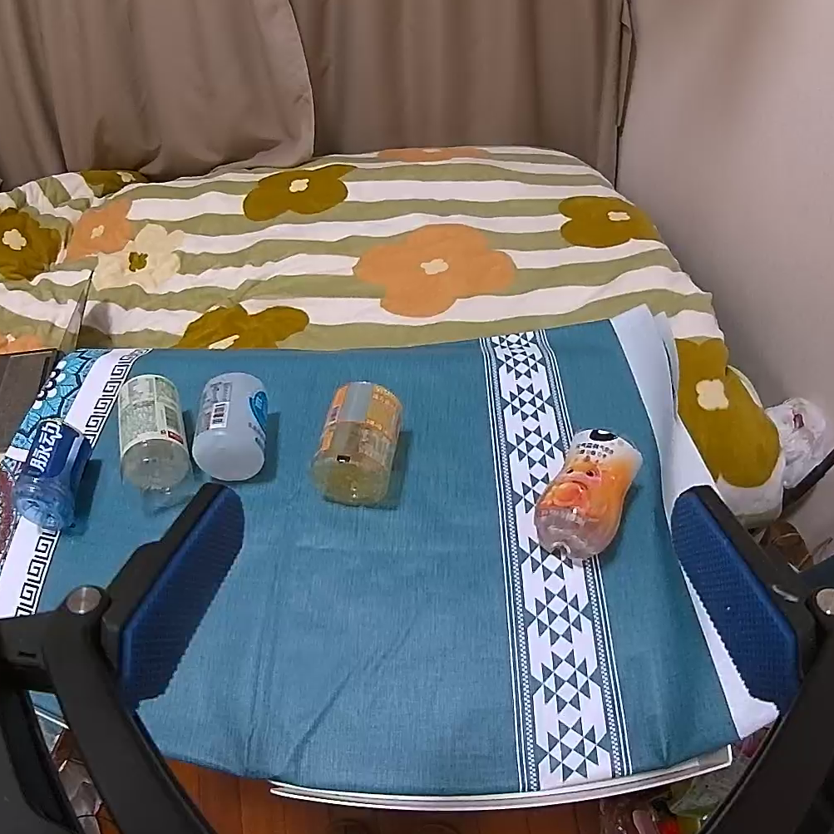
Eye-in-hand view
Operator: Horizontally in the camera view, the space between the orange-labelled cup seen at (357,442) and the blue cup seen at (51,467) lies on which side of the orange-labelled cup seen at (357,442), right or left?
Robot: Left
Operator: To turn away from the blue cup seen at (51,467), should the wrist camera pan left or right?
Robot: Right
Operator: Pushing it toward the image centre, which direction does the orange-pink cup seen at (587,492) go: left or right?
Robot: Left
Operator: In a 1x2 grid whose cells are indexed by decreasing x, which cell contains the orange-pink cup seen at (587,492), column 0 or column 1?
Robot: Column 0
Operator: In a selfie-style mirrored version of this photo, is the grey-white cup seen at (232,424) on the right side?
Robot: Yes
